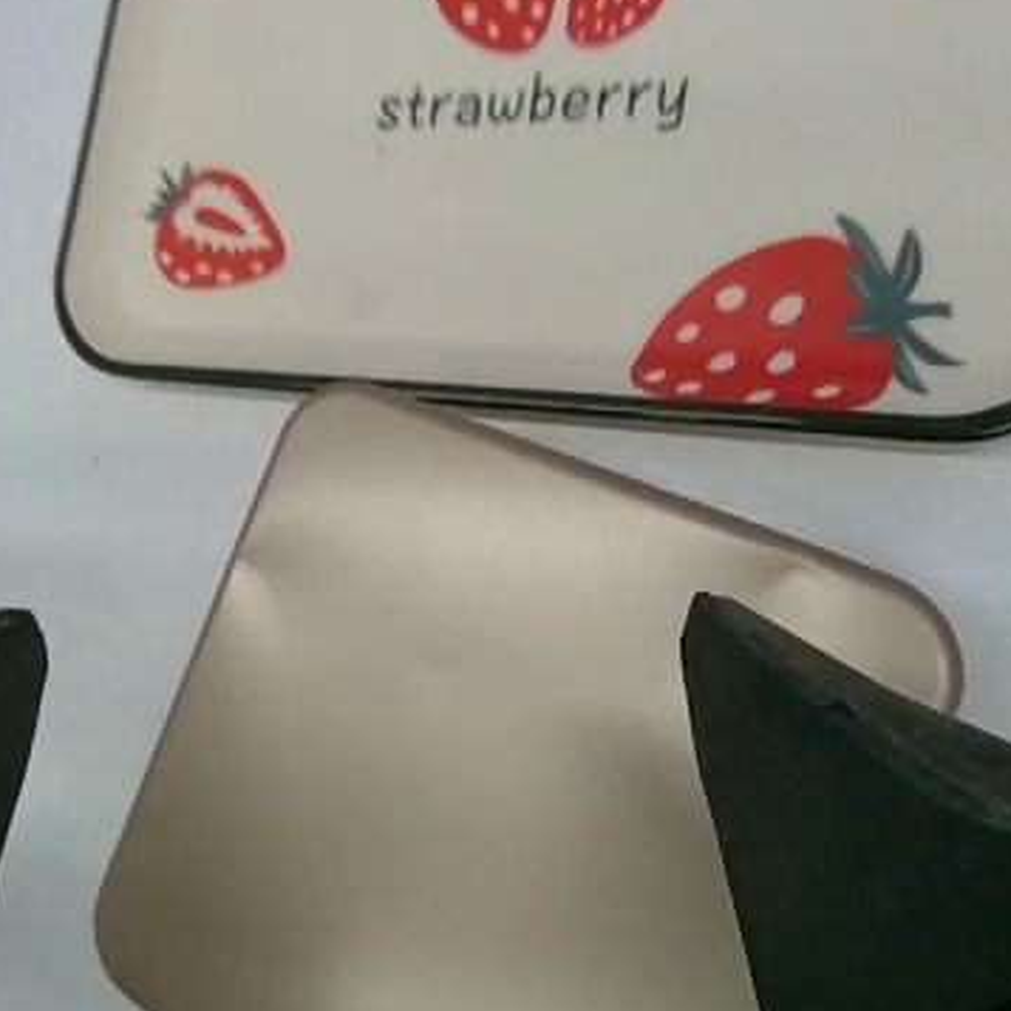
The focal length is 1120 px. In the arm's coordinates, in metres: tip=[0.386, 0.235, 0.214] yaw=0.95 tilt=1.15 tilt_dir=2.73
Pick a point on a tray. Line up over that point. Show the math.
Tray: at (749, 109)
Spot straight below the gripper: (610, 679)
Offset right in the image ≈ 0.037 m
Offset up in the image ≈ 0.170 m
Image right, in the arm's axes = (cos(yaw), sin(yaw)) = (cos(0.95), sin(0.95)) = (0.582, 0.813)
Image up, in the arm's axes = (-sin(yaw), cos(yaw)) = (-0.813, 0.582)
Move = offset right × image right + offset up × image up = 0.037 × (0.582, 0.813) + 0.170 × (-0.813, 0.582) = (-0.117, 0.129) m
Target = tip + move = (0.386, 0.235) + (-0.117, 0.129) = (0.269, 0.364) m
Length of the move = √((-0.117)² + 0.129²) = 0.174 m
Lined up before the move (within 0.02 m)? 0.174 ≥ 0.02, so no
